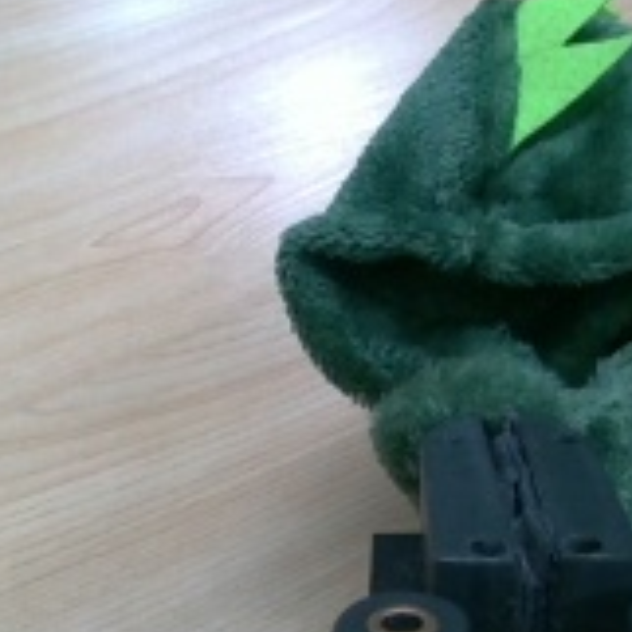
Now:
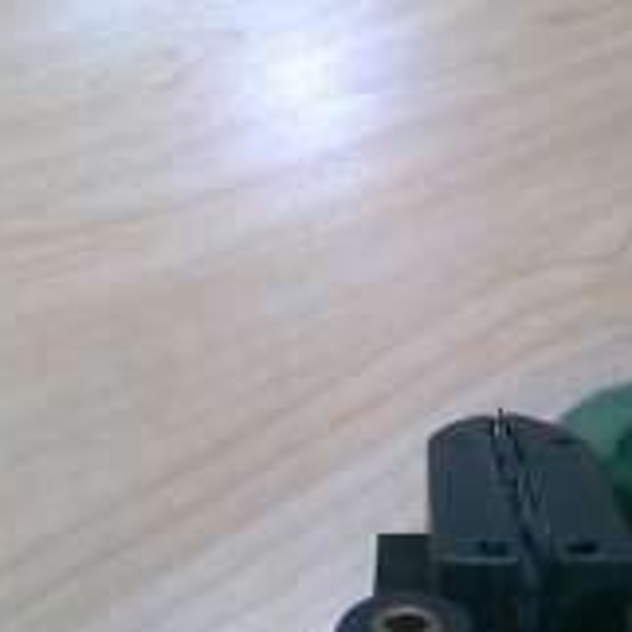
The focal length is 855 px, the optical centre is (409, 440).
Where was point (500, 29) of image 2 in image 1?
hidden
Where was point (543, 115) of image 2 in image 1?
hidden
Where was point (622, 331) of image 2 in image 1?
out of view
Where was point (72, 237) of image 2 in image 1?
[67, 441]
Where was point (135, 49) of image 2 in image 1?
[149, 199]
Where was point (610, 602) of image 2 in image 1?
on the gripper
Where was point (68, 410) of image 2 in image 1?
out of view
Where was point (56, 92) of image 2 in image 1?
[59, 252]
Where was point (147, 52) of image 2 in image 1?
[162, 204]
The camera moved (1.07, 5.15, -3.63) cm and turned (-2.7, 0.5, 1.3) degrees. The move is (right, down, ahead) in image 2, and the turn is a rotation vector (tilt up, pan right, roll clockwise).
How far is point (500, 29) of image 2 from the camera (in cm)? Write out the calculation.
In image 1: hidden, so can't triangulate
Estimated depth ~ 32.7 cm
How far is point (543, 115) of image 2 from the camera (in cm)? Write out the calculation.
In image 1: hidden, so can't triangulate
Estimated depth ~ 30.0 cm
